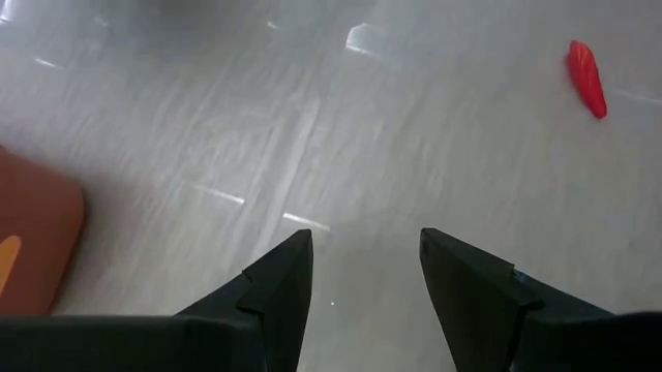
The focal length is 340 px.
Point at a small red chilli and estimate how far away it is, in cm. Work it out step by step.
Location: (582, 66)
Edge pixels: (576, 40), (595, 116)
Size in the image = √((595 - 576)² + (116 - 40)²) = 78 px
Real size ≈ 5.6 cm
Distance from the camera = focal length · real size / size in the image = 340 · 5.6 / 78 = 24.4 cm
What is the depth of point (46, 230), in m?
0.207
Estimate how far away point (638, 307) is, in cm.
22.4
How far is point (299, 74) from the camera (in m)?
0.254
